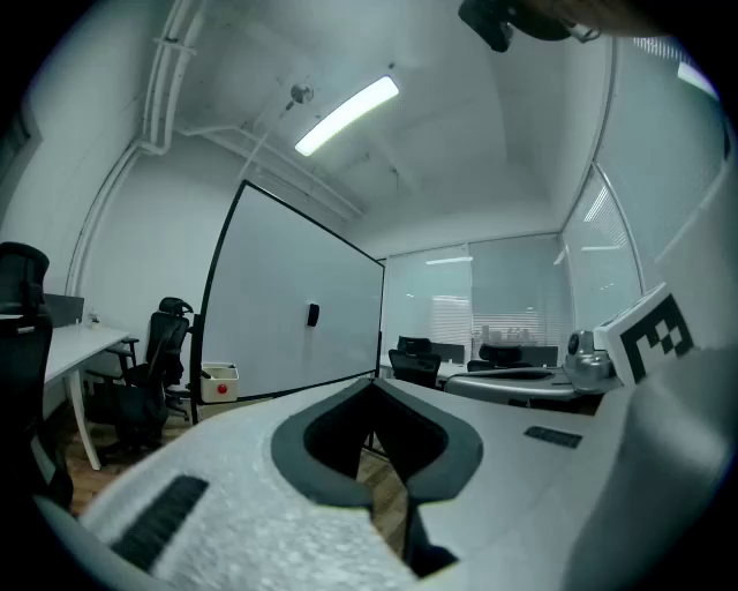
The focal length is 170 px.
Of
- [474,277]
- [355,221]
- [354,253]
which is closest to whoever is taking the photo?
[354,253]

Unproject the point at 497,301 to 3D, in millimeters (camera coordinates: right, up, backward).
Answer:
(1524, -93, -1799)

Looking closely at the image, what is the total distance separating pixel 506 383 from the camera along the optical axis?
96 mm

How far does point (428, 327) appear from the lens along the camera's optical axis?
2.241m

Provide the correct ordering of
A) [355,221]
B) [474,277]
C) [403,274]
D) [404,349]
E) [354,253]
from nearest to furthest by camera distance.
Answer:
1. [354,253]
2. [404,349]
3. [474,277]
4. [403,274]
5. [355,221]

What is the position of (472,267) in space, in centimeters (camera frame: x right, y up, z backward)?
(132.0, 34.5, -203.5)

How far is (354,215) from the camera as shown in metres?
3.434

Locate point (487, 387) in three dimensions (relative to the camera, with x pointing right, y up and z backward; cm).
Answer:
(8.4, -6.6, -10.1)

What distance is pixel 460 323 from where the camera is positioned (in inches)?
79.16

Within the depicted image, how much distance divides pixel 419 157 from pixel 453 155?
19.85 inches

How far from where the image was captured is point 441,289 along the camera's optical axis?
223.0 cm

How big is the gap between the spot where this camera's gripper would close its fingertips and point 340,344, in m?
0.952

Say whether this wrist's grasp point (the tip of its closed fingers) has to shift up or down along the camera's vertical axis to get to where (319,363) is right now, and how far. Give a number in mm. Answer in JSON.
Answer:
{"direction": "down", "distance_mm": 314}

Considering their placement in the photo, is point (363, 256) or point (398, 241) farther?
point (398, 241)

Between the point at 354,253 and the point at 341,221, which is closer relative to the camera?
the point at 354,253

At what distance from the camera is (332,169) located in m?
2.422

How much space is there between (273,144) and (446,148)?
243.8 cm

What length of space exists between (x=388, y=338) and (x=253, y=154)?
3.009 metres

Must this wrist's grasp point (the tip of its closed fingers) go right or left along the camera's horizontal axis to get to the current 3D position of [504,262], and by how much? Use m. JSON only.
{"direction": "right", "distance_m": 1.649}

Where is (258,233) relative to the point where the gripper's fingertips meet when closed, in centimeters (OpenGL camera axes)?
(-46.3, 30.2, -51.7)

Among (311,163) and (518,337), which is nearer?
(518,337)

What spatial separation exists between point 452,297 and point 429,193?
1.769 metres

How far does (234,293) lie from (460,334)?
2.234m

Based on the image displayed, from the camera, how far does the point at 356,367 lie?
1.125 m

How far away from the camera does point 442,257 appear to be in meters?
2.294

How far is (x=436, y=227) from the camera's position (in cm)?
241.9

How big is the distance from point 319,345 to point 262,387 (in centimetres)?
34.9
